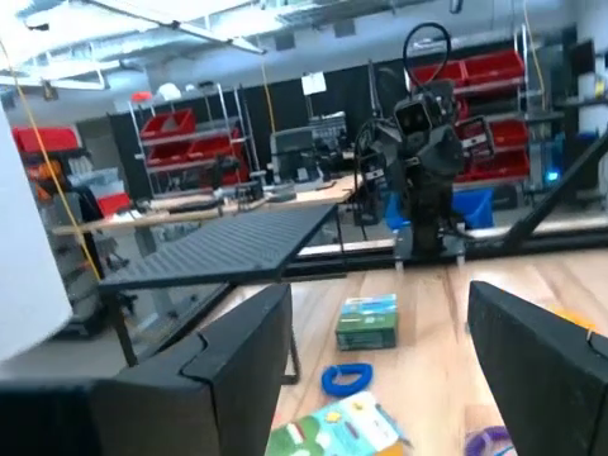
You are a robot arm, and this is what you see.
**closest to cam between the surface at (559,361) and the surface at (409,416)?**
surface at (559,361)

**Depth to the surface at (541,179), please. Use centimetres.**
362.2

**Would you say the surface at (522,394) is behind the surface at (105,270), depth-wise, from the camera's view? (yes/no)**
No

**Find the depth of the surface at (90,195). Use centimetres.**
246.5

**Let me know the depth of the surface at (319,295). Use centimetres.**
68.1

